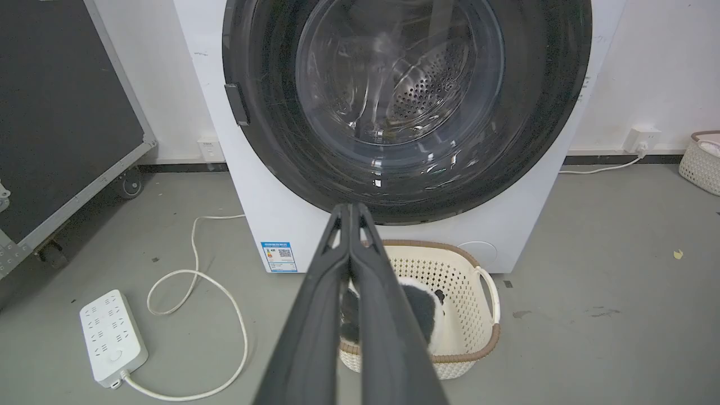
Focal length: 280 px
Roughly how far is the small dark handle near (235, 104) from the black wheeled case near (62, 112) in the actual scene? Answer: 76 cm
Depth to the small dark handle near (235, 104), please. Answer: 40 cm
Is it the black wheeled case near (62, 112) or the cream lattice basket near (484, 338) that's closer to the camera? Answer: the cream lattice basket
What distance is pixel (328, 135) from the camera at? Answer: 49 cm
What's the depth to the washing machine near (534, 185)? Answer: 50 cm
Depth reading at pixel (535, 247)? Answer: 76 cm
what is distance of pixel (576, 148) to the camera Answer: 103 cm
